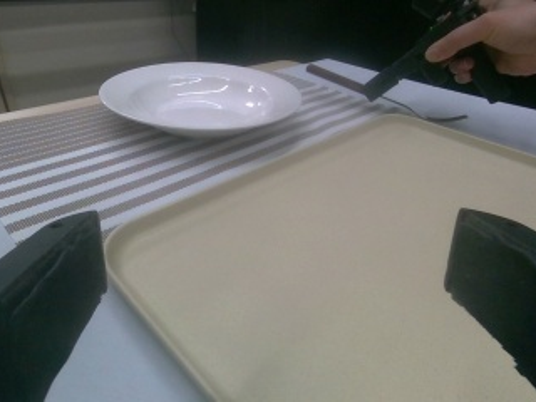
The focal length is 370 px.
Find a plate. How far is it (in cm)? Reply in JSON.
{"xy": [201, 92], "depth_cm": 45.0}
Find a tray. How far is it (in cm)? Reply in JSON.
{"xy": [350, 233], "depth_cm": 25.2}
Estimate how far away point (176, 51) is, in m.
1.75
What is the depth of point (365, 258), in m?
0.23
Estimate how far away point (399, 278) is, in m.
0.22
